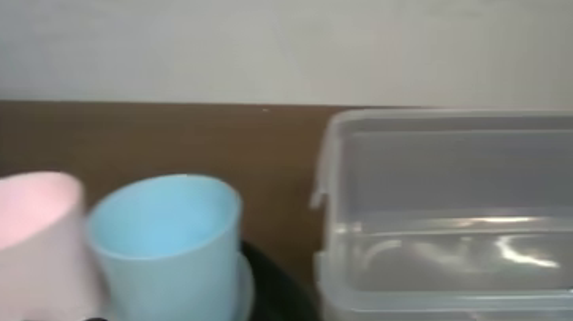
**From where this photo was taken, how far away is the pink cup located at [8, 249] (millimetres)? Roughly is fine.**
Estimated at 274 mm.

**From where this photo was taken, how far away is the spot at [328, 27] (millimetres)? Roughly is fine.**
Estimated at 584 mm.

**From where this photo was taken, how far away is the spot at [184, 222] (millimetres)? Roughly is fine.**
Estimated at 324 mm.

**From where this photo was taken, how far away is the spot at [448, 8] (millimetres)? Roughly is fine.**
Estimated at 546 mm.

